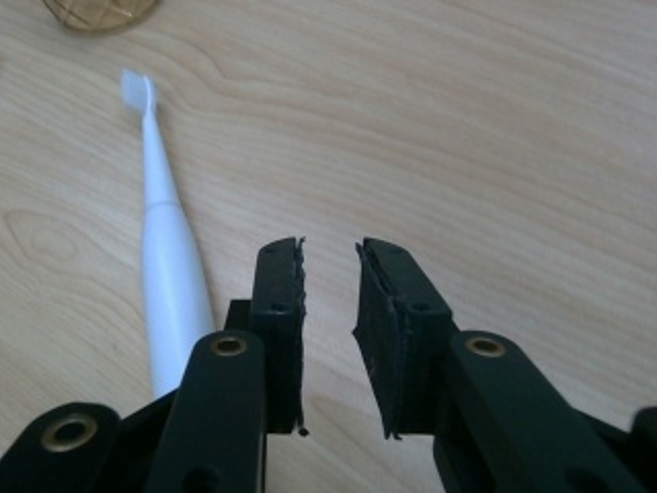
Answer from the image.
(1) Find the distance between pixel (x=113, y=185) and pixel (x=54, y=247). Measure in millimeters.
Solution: I'd say 38 millimeters.
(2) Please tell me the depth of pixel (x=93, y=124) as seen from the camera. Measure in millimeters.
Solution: 218 millimeters, roughly.
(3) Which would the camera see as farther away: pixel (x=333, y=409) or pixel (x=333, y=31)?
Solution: Pixel (x=333, y=31), I'd say.
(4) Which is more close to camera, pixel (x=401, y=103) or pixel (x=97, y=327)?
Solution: Pixel (x=97, y=327), by the look of it.
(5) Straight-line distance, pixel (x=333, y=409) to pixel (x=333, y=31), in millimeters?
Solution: Close to 194 millimeters.
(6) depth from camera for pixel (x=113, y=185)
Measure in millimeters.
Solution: Depth: 202 millimeters.
